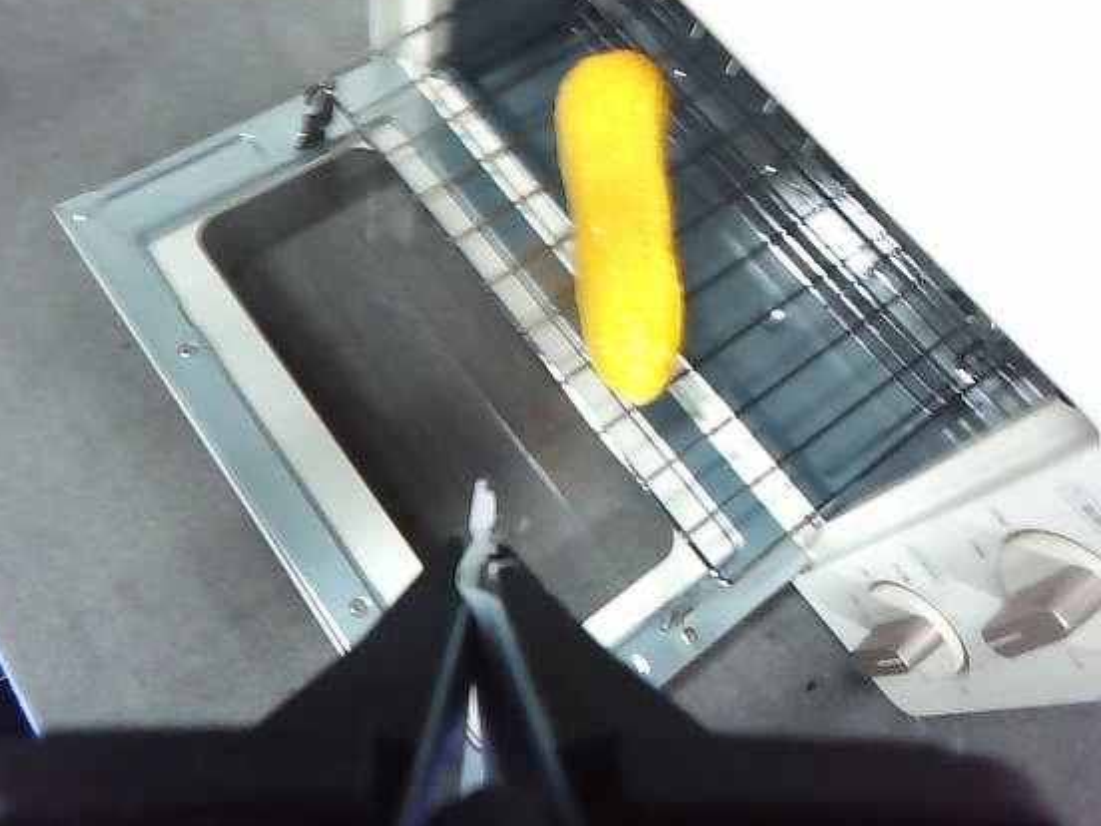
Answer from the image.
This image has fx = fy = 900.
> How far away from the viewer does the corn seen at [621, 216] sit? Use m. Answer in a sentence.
Measured from the camera, the corn seen at [621, 216] is 0.306 m away.
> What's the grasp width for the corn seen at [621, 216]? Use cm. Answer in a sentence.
For the corn seen at [621, 216], the width is 3.5 cm.
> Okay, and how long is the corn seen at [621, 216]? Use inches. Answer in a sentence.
The longest side of the corn seen at [621, 216] is approximately 5.0 in.
